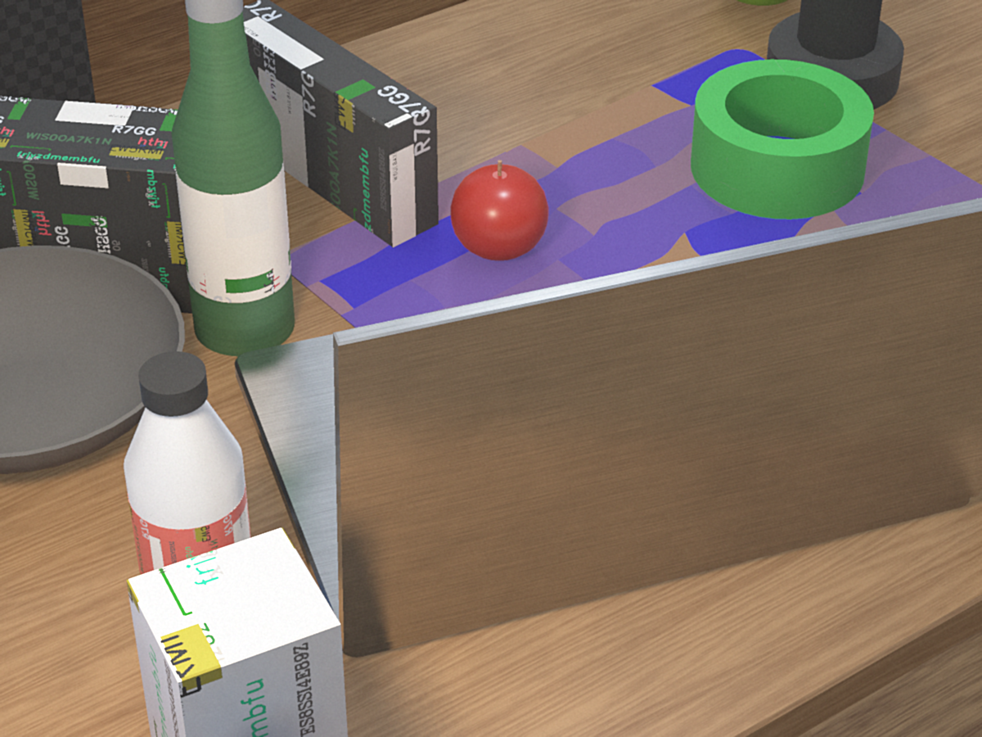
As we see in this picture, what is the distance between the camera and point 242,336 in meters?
1.20

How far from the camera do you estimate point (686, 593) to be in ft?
3.48

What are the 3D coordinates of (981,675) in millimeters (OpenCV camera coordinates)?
(470, 294, 1978)

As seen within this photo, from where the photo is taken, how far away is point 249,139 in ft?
3.67

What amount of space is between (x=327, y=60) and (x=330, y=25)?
1642 millimetres

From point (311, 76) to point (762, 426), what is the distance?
422mm

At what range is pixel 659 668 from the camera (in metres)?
1.02

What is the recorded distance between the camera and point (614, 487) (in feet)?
3.26

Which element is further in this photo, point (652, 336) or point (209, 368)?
point (209, 368)

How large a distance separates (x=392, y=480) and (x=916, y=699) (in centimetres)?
114.5

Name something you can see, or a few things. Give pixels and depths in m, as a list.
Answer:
- box (347, 126): 1.264 m

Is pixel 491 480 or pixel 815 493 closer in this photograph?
pixel 491 480

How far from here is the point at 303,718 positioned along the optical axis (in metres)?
0.89

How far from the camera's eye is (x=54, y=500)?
3.650 ft

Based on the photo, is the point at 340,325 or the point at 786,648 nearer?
the point at 786,648

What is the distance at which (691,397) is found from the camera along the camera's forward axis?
963 millimetres

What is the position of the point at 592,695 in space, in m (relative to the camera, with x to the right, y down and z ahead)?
(0.050, 0.160, 1.008)

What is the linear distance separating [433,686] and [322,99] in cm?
42.1
